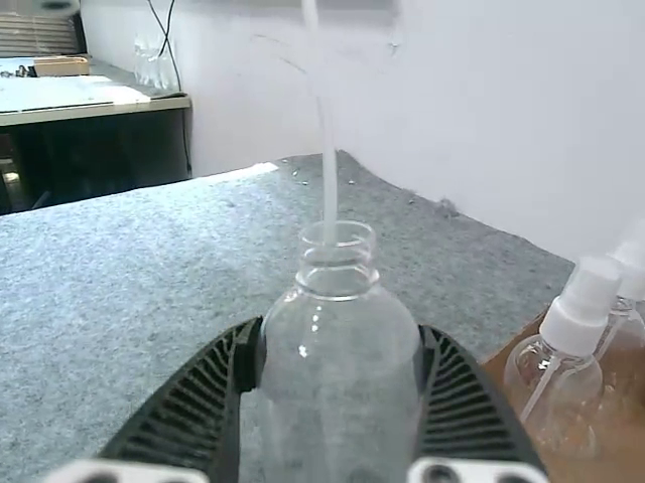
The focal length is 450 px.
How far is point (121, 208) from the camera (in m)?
0.55
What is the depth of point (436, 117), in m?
0.57
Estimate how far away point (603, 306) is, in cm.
18.3
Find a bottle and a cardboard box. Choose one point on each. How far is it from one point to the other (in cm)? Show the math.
Bottle: at (339, 357), depth ≈ 11.1 cm
Cardboard box: at (619, 463), depth ≈ 26.7 cm
Gap in the image plane ≈ 19.6 cm
Depth gap = 26.7 − 11.1 = 15.6 cm
Total distance = √(gap in the image plane² + depth gap²) = √(19.6² + 15.6²) = 25.1 cm
